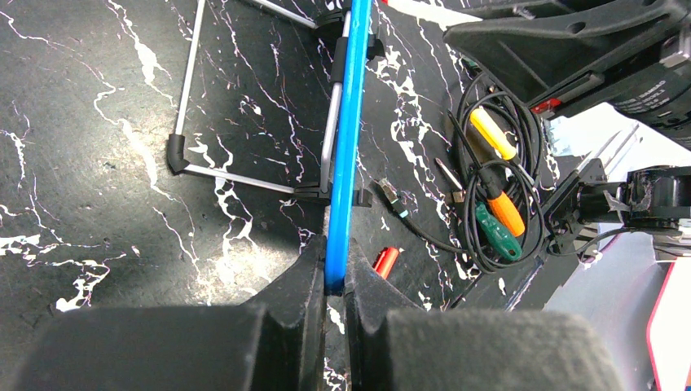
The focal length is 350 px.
1. In this picture, how far from the camera is point (x=390, y=222)? Measure in inches. Roughly is fine. Digits only.
14
2. What's the camera depth reading for point (x=27, y=206)? Measure in inches. Roughly is fine. Digits only.
8
3. Please give distance of point (x=302, y=186) from point (x=550, y=151). Measure in inches. Roughly is fine. Digits only.
16
